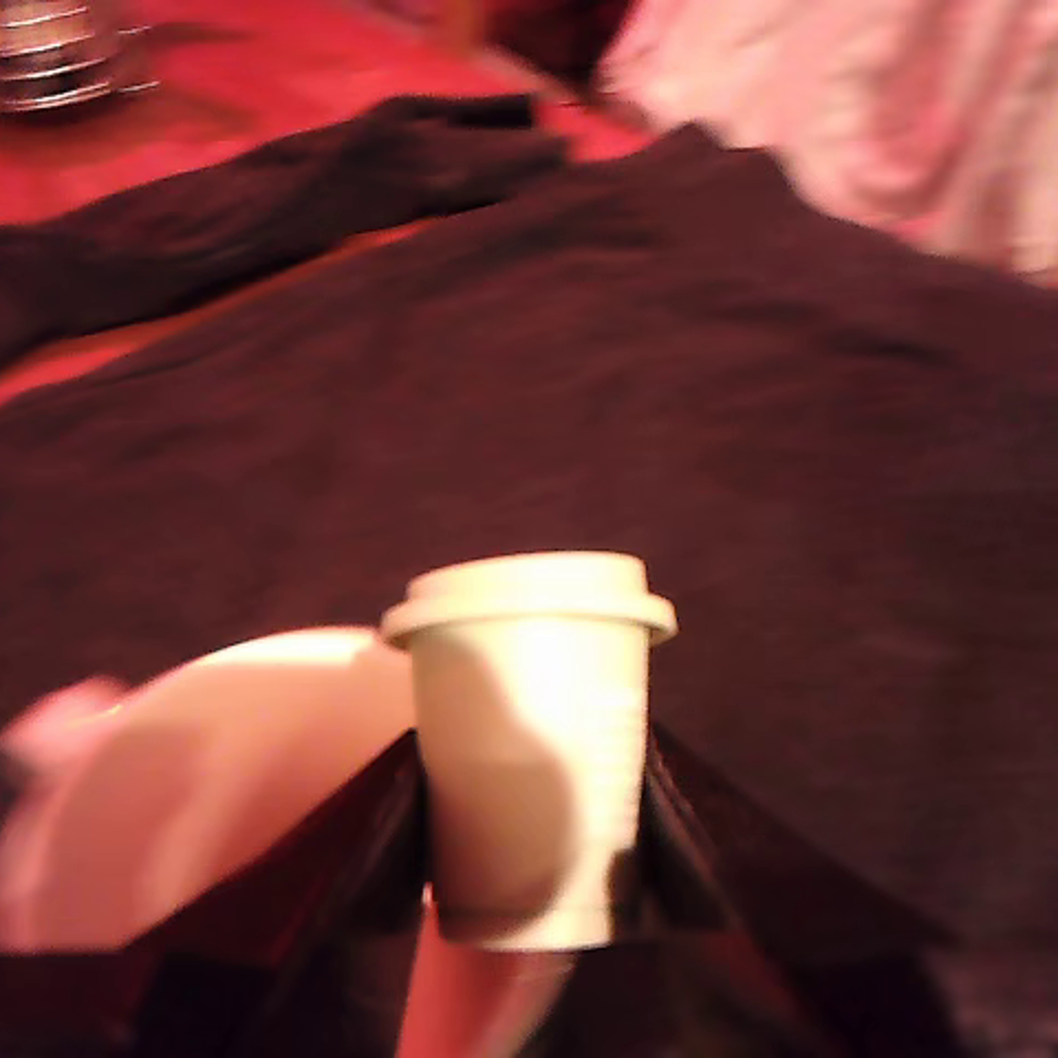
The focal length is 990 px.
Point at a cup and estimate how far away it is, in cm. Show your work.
Pixel: (530, 644)
Endpoints: (529, 554), (529, 948)
Apparent size = 948 - 554 = 394 px
Real size ≈ 4.0 cm
Distance from the camera = focal length · real size / apparent size = 990 · 4.0 / 394 = 10.1 cm
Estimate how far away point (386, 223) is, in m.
0.417
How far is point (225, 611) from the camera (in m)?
0.278
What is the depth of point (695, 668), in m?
0.257
